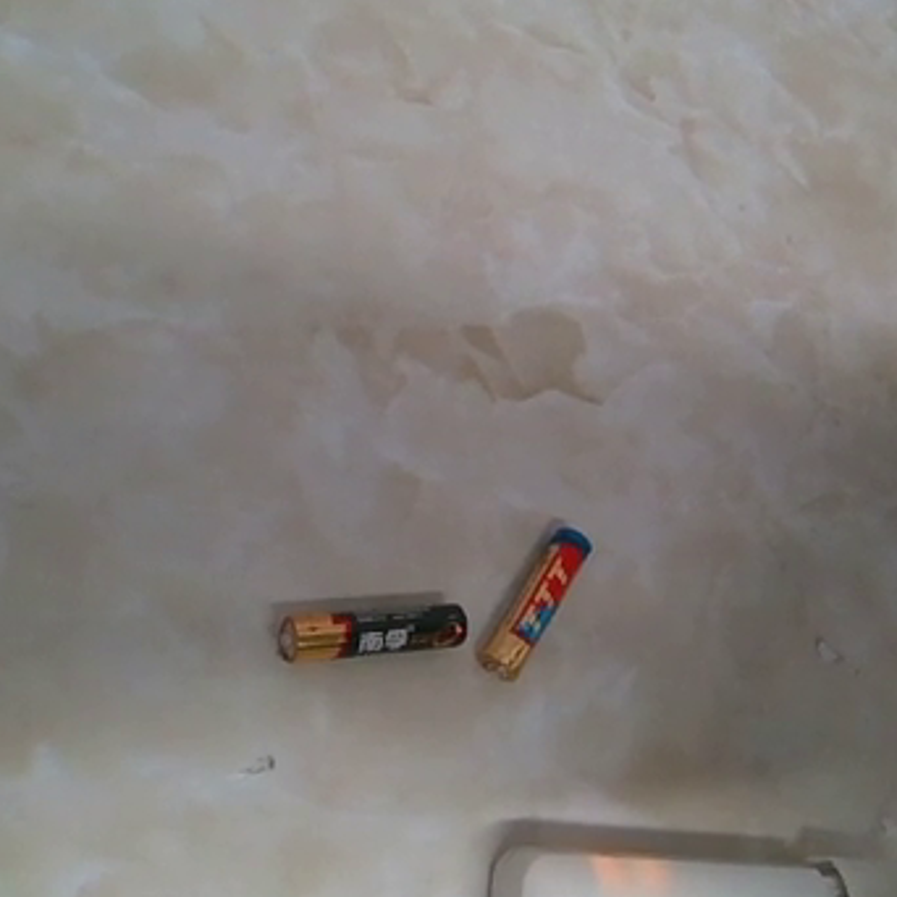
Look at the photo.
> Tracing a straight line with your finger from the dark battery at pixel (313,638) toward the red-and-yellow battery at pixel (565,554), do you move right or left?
Right.
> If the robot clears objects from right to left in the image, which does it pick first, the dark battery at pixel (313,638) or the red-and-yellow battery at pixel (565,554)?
The red-and-yellow battery.
